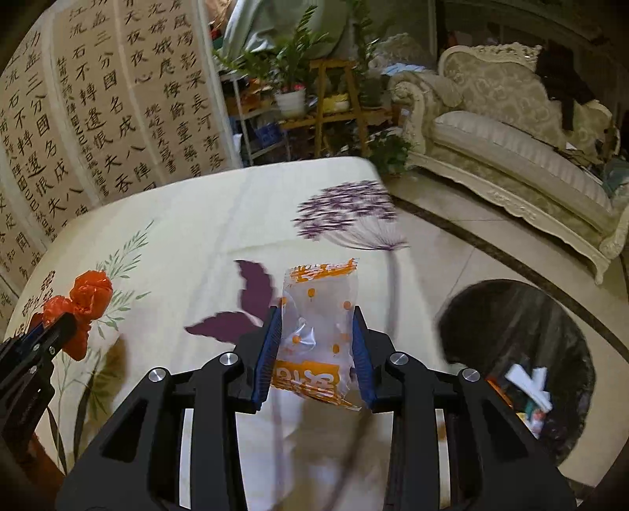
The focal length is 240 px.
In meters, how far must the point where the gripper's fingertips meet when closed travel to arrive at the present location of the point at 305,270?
0.03

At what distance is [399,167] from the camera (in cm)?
124.7

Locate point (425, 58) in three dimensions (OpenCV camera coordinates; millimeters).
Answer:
(1651, -2935, 2479)

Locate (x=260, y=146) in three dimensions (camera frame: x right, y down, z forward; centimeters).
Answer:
(-32.3, -62.7, 129.6)

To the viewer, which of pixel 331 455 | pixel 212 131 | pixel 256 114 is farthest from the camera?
pixel 256 114

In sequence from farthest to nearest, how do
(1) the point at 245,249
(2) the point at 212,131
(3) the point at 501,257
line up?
(3) the point at 501,257 > (2) the point at 212,131 > (1) the point at 245,249

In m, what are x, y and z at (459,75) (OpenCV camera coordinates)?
(1.109, -1.369, 1.233)

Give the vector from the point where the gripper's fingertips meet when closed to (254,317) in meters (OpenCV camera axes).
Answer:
(-0.049, 0.013, 0.053)

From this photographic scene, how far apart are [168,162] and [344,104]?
2.761ft

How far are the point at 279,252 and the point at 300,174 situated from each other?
0.15 m

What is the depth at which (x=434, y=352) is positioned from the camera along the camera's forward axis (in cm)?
14.3

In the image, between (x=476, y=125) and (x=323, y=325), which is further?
(x=476, y=125)

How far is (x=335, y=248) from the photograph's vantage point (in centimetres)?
22.2

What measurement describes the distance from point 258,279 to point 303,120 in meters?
1.03

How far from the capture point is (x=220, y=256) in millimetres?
234

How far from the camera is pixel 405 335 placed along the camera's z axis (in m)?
0.16

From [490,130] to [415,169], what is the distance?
653 millimetres

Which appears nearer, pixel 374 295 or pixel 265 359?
pixel 265 359

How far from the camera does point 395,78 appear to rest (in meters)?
1.16

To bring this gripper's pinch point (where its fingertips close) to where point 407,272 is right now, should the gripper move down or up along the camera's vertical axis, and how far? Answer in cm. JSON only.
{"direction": "up", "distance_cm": 2.1}

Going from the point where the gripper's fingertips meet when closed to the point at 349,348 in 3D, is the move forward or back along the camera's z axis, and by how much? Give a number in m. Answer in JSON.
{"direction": "back", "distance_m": 0.026}

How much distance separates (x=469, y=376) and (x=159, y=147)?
1053 mm

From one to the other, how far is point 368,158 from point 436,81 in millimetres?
732

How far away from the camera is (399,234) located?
227 millimetres

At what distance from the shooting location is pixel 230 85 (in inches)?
38.55

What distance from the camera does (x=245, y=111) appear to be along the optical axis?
1.09 meters

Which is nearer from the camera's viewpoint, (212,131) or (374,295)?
(374,295)
